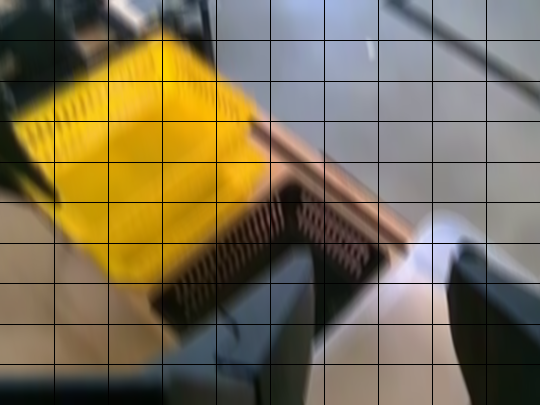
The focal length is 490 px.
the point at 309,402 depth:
397 millimetres
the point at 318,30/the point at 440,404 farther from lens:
The point at 318,30
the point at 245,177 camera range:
470 millimetres
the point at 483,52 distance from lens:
1847 millimetres
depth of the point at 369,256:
429 millimetres
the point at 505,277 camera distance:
85 millimetres
